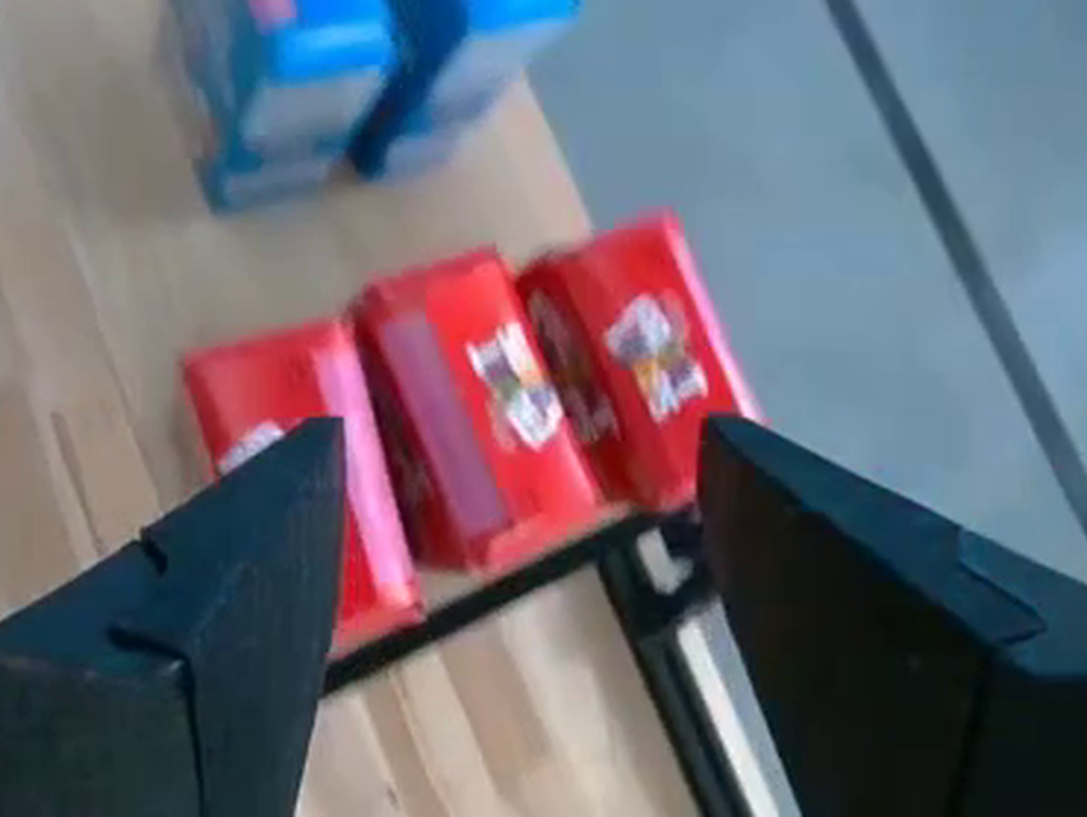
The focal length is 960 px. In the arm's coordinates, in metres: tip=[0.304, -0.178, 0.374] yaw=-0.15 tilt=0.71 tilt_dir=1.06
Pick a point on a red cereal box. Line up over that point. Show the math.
Red cereal box: at (495, 480)
Spot straight below the gripper: (236, 551)
Gap right in the picture ≈ 0.036 m
Gap up in the picture ≈ 0.009 m
Picture right, in the arm's axes = (cos(yaw), sin(yaw)) = (cos(-0.15), sin(-0.15)) = (0.989, -0.149)
Picture up, in the arm's axes = (-sin(yaw), cos(yaw)) = (0.149, 0.989)
Move = gap right × picture right + gap up × picture up = 0.036 × (0.989, -0.149) + 0.009 × (0.149, 0.989) = (0.037, 0.004) m
Goal = tip + move = (0.304, -0.178) + (0.037, 0.004) = (0.341, -0.174) m
Distance to move = √(0.037² + 0.004²) = 0.037 m
Already lined up (within 0.02 m)? 0.037 ≥ 0.02, so no
